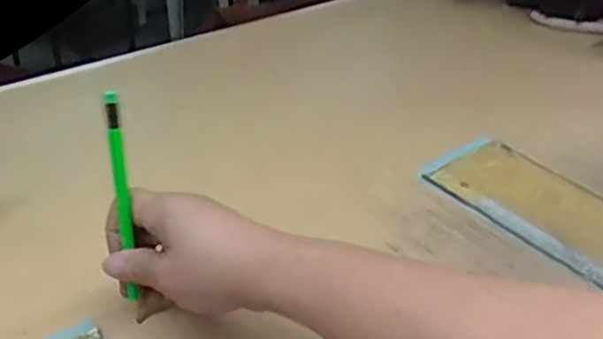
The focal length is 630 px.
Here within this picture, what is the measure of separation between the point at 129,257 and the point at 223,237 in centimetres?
6.5

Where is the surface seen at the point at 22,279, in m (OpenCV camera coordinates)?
(-0.179, 0.071, 0.407)

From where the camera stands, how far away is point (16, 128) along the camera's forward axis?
55.2 cm

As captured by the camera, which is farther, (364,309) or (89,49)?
(89,49)

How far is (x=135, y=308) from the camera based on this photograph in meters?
0.387

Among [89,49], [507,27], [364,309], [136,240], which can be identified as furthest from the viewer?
[89,49]

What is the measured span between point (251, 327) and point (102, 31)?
6.946 ft

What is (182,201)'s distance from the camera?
0.345 m

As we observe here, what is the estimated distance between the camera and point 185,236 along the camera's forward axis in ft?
1.080

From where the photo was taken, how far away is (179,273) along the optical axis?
0.325 meters

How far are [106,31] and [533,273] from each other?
212.9 centimetres

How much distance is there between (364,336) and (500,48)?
55.2cm

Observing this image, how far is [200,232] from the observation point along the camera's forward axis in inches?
12.93

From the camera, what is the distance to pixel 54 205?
0.464m

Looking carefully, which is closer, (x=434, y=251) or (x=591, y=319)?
(x=591, y=319)

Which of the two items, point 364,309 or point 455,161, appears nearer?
point 364,309

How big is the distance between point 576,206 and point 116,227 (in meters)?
0.339

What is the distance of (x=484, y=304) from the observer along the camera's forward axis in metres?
0.262

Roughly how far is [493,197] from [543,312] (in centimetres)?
25.3

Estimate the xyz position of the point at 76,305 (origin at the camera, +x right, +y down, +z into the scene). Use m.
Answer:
(-0.139, 0.084, 0.390)

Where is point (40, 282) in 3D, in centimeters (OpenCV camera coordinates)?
(-16.7, 7.3, 40.4)

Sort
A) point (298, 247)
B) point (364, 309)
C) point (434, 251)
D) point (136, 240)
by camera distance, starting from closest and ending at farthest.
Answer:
point (364, 309) < point (298, 247) < point (136, 240) < point (434, 251)

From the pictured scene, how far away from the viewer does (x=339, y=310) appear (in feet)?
0.955
